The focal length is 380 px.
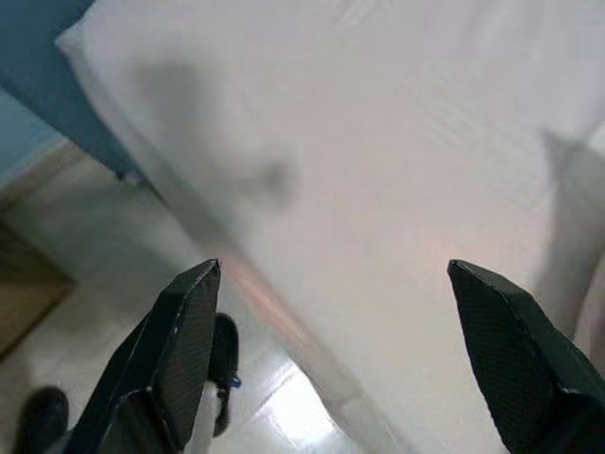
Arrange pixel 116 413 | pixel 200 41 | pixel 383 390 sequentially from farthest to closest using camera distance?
pixel 200 41, pixel 383 390, pixel 116 413

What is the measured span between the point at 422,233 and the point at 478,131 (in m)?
0.119

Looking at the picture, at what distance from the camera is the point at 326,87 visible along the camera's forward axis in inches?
13.67

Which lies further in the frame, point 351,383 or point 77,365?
point 77,365

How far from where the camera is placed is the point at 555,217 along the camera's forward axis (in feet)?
1.118

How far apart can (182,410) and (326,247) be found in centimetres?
23.6

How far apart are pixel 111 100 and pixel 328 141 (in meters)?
0.201

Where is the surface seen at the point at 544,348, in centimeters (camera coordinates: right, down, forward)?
(4.5, 2.4, 7.1)

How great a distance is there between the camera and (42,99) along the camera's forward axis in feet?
1.334

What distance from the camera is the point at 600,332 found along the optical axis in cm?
27.8

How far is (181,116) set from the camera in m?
0.328

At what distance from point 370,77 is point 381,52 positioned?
0.105 feet

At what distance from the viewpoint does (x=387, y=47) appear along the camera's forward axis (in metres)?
0.369

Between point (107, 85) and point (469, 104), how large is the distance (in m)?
0.336

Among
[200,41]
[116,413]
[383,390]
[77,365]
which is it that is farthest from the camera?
[77,365]

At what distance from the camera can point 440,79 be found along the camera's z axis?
0.366 meters

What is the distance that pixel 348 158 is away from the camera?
32.9 centimetres

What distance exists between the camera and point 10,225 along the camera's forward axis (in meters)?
0.771

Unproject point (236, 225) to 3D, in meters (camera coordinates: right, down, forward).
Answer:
(-0.053, 0.004, 0.313)

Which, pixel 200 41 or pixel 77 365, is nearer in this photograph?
pixel 200 41

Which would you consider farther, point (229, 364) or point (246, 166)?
point (229, 364)

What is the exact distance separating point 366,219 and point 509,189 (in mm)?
138

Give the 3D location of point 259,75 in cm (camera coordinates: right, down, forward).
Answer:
(-3.8, -13.0, 33.9)
